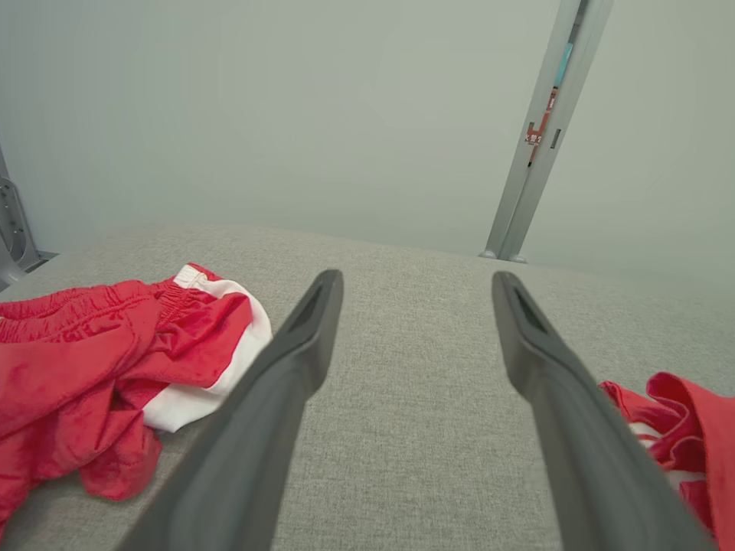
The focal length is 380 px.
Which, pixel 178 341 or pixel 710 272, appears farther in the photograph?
pixel 710 272

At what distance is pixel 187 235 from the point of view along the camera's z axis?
1.376 feet

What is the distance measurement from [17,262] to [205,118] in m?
0.527

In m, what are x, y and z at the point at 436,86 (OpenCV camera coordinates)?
(0.117, -0.321, 0.612)

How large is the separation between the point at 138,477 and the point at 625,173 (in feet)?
2.654

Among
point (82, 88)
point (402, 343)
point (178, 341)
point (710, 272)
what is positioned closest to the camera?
point (178, 341)

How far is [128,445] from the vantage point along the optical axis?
7.11 inches

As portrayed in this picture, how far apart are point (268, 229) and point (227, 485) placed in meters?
0.420

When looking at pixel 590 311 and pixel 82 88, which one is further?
pixel 82 88

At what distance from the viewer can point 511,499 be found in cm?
20.0

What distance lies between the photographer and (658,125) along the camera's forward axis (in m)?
0.604

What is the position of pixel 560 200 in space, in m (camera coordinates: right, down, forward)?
(0.378, -0.147, 0.694)

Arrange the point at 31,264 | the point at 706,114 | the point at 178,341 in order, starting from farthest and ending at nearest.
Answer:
the point at 31,264, the point at 706,114, the point at 178,341

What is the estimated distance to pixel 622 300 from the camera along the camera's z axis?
1.308ft

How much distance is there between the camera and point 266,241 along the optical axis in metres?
0.426

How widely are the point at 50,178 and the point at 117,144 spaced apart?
0.583 feet

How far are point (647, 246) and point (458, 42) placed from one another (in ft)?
1.834

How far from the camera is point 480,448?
22.3 cm

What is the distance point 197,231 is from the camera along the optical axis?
435 millimetres

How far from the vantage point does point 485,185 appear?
69.0 centimetres

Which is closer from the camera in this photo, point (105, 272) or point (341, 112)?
point (105, 272)

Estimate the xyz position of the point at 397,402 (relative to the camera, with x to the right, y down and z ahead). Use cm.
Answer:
(2.0, 8.3, 24.6)

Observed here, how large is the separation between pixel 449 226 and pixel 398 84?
0.280 metres
